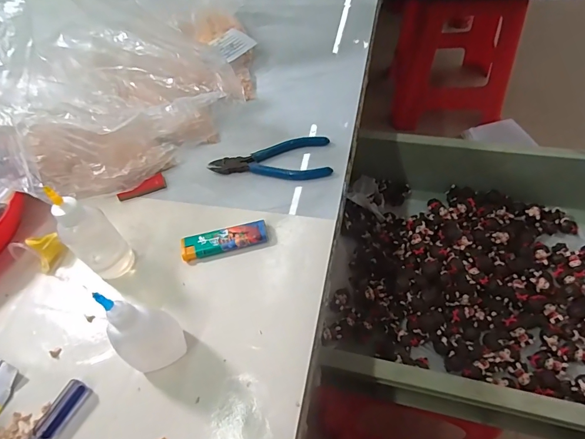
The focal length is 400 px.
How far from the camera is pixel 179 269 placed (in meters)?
0.356

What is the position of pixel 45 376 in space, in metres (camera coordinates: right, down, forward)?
(-0.195, 0.124, 0.312)

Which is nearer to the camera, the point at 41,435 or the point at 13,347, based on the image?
the point at 41,435

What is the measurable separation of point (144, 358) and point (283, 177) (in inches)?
8.33

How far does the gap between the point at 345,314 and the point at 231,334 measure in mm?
315

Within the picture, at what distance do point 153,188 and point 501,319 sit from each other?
0.501 m

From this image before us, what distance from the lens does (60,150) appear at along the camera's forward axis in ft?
1.079

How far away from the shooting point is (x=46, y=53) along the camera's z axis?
1.278 feet

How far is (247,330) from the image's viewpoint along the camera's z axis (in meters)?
0.318

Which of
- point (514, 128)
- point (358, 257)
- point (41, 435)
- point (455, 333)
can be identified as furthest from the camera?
point (514, 128)

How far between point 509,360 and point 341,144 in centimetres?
38.1

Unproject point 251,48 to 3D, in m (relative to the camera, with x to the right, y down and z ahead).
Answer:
(-0.055, -0.229, 0.531)

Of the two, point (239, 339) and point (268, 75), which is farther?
point (268, 75)

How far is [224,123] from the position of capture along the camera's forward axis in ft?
1.523

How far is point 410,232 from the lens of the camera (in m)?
0.631

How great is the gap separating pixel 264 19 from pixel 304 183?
334 millimetres

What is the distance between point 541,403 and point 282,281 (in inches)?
12.48

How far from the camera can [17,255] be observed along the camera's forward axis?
0.365m

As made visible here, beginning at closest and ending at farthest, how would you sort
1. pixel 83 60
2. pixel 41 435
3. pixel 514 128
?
pixel 41 435
pixel 83 60
pixel 514 128

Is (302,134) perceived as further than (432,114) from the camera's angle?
No

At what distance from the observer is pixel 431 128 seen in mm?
1473

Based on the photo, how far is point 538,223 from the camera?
657mm

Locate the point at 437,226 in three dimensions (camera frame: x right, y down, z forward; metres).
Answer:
(0.229, 0.011, 0.629)
